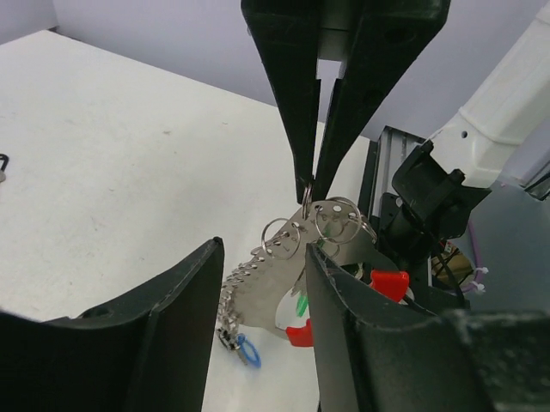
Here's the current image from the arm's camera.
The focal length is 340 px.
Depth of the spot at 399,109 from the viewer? 64.0 cm.
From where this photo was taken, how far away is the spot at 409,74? 59.4 cm.
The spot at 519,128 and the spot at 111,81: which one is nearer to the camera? The spot at 519,128.
